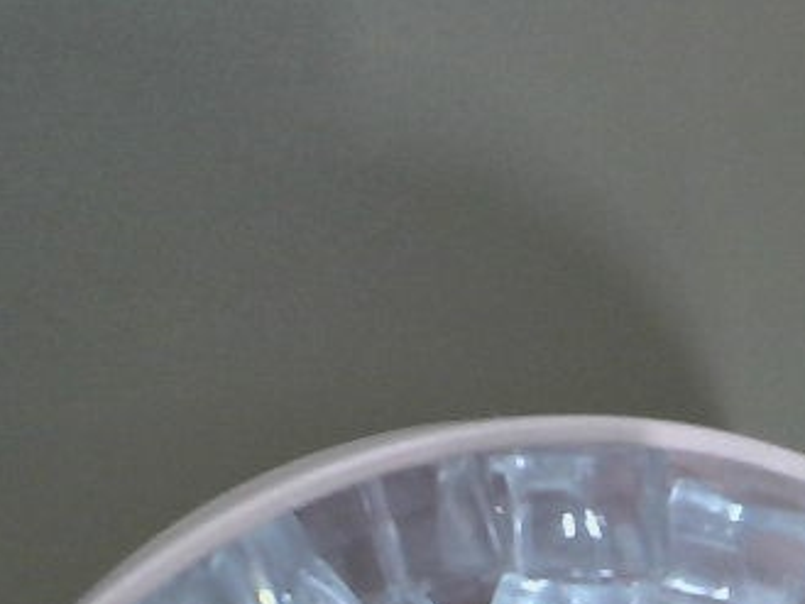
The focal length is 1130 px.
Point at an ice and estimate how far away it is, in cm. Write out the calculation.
Pixel: (742, 556)
Edge pixels: (723, 599), (751, 506)
Apparent size = √((751 − 723)² + (599 − 506)²) = 97 px
Real size ≈ 1.7 cm
Depth = focal length × real size ÷ apparent size = 1130 × 1.7 ÷ 97 = 19.8 cm
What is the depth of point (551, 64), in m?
0.249
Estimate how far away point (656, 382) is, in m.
0.259
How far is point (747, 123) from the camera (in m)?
0.258
